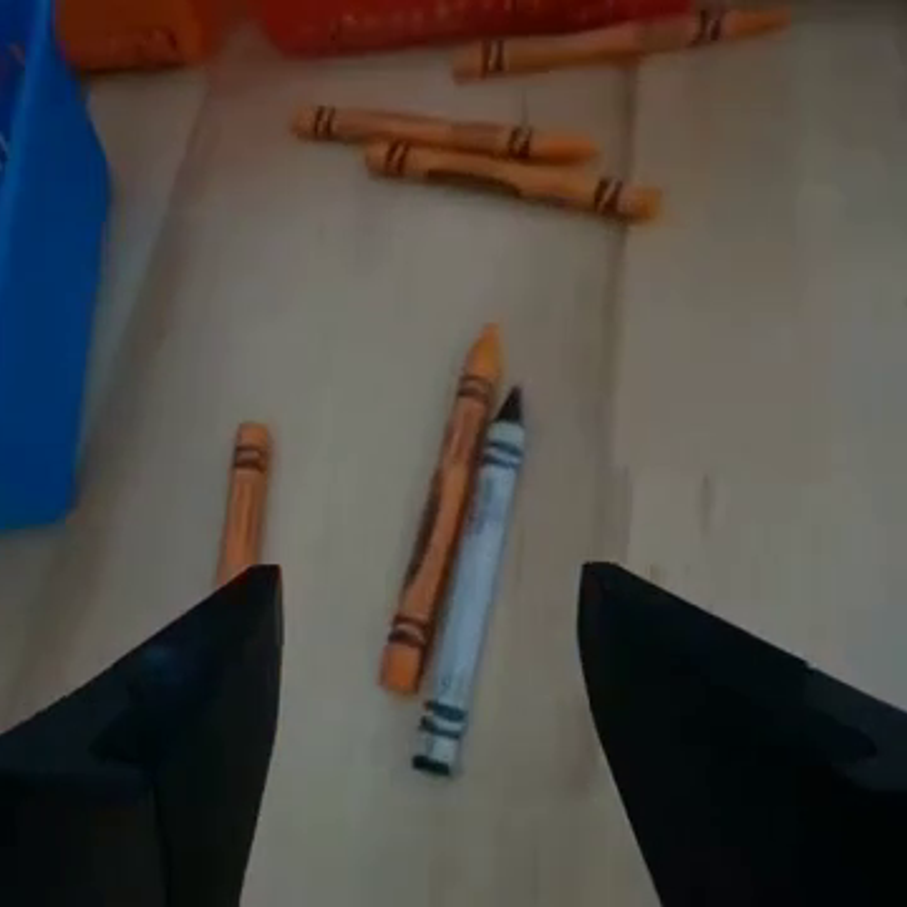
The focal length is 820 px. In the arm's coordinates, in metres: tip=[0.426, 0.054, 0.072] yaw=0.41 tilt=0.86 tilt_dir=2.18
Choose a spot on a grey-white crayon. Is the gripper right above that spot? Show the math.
Grey-white crayon: pixel (467, 605)
Spot straight below the gripper: (483, 700)
Error right in the image ≈ -0.001 m
Error up in the image ≈ 0.019 m
Image right, in the arm's axes = (cos(yaw), sin(yaw)) = (cos(0.41), sin(0.41)) = (0.917, 0.399)
Image up, in the arm's axes = (-sin(yaw), cos(yaw)) = (-0.399, 0.917)
Move = error right × image right + error up × image up = -0.001 × (0.917, 0.399) + 0.019 × (-0.399, 0.917) = (-0.008, 0.017) m
Target = tip + move = (0.426, 0.054) + (-0.008, 0.017) = (0.418, 0.071) m
Length of the move = √((-0.008)² + 0.017²) = 0.019 m
Lined up (within 0.02 m)? 0.019 < 0.02, so yes
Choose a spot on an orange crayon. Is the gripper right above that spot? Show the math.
Orange crayon: pixel (411, 633)
Spot straight below the gripper: (483, 700)
Error right in the image ≈ -0.014 m
Error up in the image ≈ 0.014 m
Image right, in the arm's axes = (cos(yaw), sin(yaw)) = (cos(0.41), sin(0.41)) = (0.917, 0.399)
Image up, in the arm's axes = (-sin(yaw), cos(yaw)) = (-0.399, 0.917)
Move = error right × image right + error up × image up = -0.014 × (0.917, 0.399) + 0.014 × (-0.399, 0.917) = (-0.018, 0.007) m
Target = tip + move = (0.426, 0.054) + (-0.018, 0.007) = (0.408, 0.061) m
Length of the move = √((-0.018)² + 0.007²) = 0.019 m
Lined up (within 0.02 m)? 0.019 < 0.02, so yes
